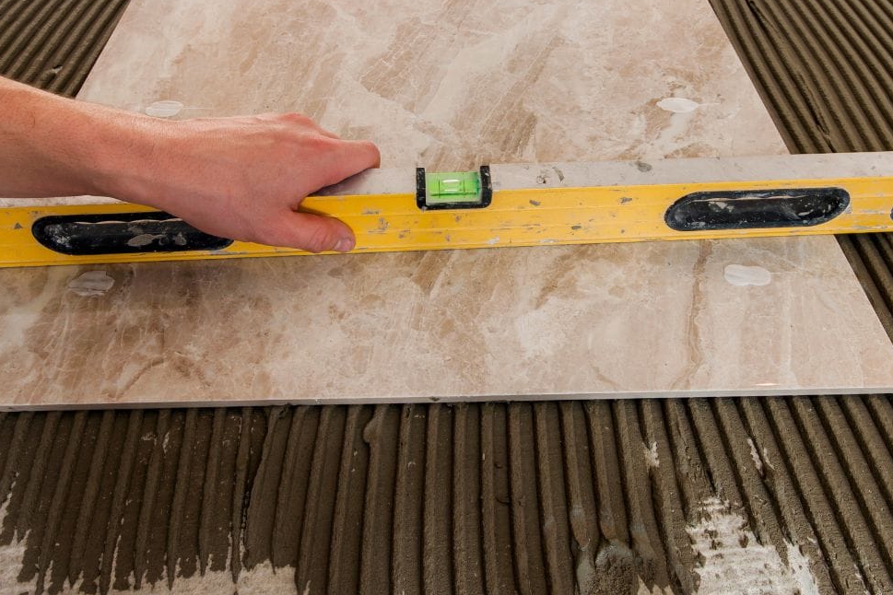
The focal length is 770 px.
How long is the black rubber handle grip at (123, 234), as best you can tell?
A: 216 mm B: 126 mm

B

